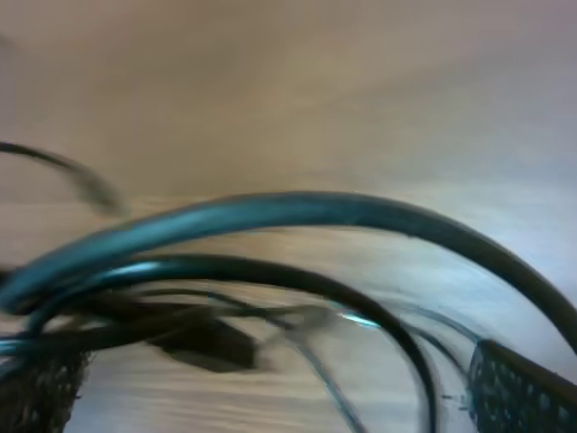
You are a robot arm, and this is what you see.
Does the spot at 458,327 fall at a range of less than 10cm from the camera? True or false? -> False
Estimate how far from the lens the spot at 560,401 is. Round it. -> The spot at 560,401 sits about 7cm away.
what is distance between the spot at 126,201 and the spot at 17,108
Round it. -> The distance is about 41cm.
